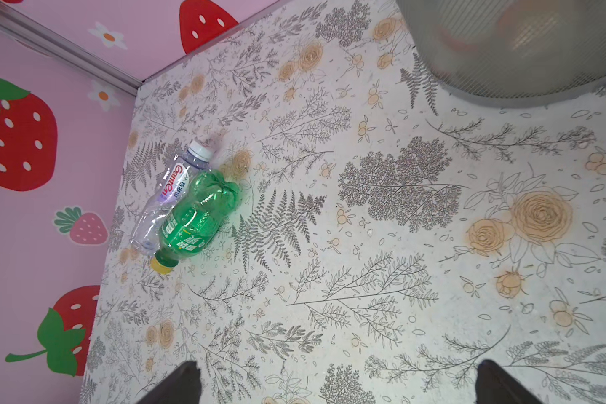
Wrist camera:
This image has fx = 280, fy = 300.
sideways offset of the green bottle located at 196,218 from fingertips ... left: 18.1cm
gripper approach distance the yellow cap located at 156,266 ... 27.1cm
approach-axis distance from the gripper tips to the white cap located at 198,150 ... 35.0cm
the yellow cap located at 156,266 lateral side vs the fingertips ... left
